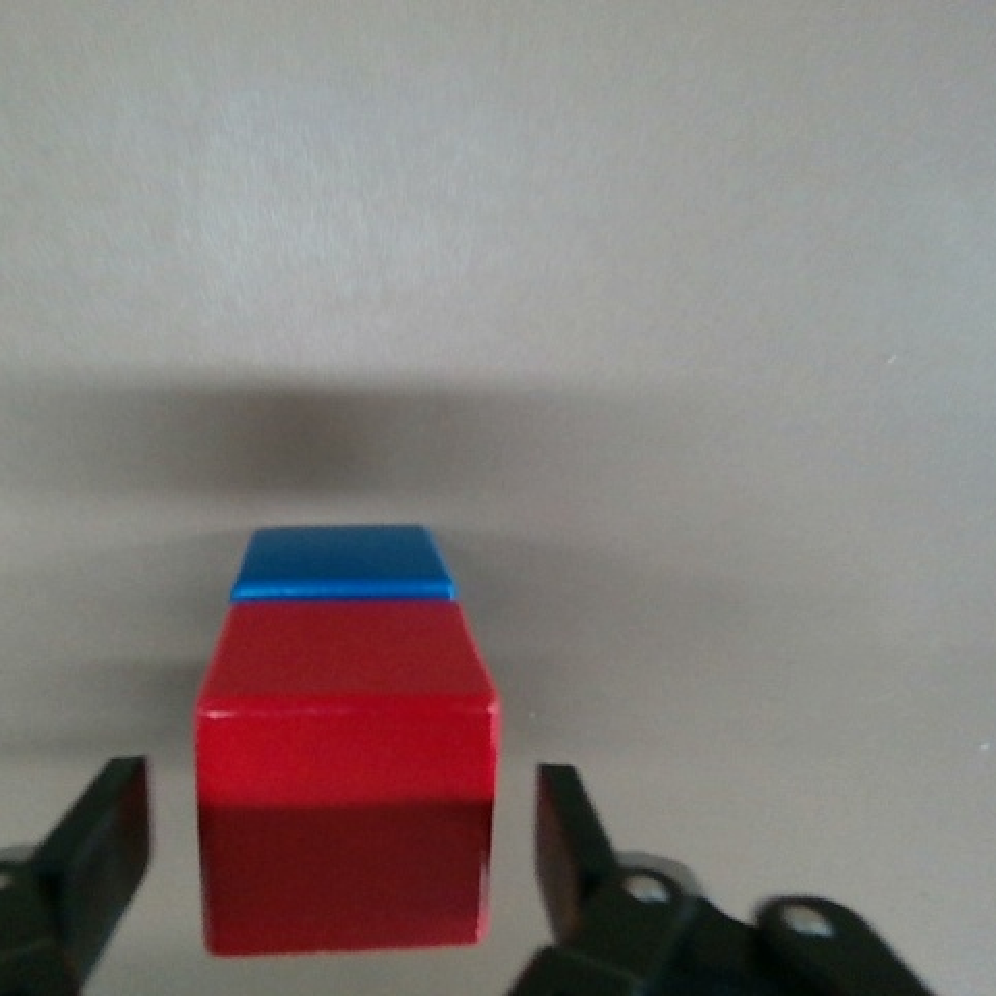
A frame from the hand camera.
Break down the path from the hand to the blue block at column 297, row 561 into its three gripper-frame parts. Give it in millimetres. A rough figure will do. Spell it out.
=> left by fourteen millimetres; up by forty-two millimetres; forward by thirty-four millimetres
At what distance from the camera does the red block at column 347, row 714 appear? Give it in millimetres. A rough figure will do. Spell it out.
=> one hundred twenty-eight millimetres
Looking through the gripper camera, what's the vertical distance between the gripper's aim line and the red block at column 347, row 714? Give it in millimetres. A rough figure will do. Spell it out.
=> up by thirty millimetres
